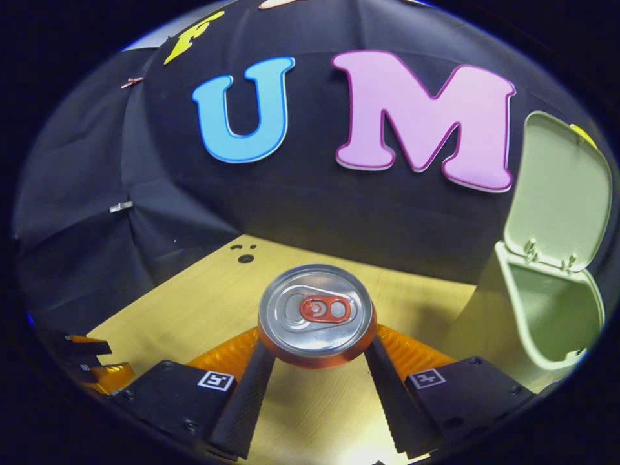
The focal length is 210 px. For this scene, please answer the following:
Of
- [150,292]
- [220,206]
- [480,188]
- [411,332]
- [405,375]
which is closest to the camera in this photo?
[405,375]

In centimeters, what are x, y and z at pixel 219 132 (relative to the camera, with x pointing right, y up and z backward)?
(-23.1, 28.9, -43.5)

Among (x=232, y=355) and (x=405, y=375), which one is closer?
(x=405, y=375)

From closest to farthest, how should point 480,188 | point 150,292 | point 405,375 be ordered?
point 405,375 → point 480,188 → point 150,292

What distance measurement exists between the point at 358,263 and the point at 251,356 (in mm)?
555

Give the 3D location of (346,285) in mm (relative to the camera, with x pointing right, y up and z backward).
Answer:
(18, -29, -96)

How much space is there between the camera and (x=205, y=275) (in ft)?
1.874

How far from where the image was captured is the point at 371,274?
56.1cm

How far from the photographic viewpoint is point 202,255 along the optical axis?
79.3 cm

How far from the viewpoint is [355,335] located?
80mm

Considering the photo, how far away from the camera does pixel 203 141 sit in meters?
0.462

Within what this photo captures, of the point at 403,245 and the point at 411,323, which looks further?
the point at 403,245

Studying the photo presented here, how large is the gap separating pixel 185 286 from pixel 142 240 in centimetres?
39.3

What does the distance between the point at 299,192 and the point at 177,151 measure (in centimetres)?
40.6

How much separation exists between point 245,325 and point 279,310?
15.20 inches

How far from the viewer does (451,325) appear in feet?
1.140

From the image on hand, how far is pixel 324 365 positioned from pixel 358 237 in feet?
1.534

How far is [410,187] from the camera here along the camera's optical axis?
373mm

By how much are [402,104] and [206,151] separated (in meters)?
0.496

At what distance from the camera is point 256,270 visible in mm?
597

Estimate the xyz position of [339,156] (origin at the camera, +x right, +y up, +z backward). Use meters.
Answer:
(0.059, 0.177, -0.397)

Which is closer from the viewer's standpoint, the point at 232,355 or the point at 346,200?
the point at 232,355

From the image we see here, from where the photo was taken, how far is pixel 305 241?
63.9 cm
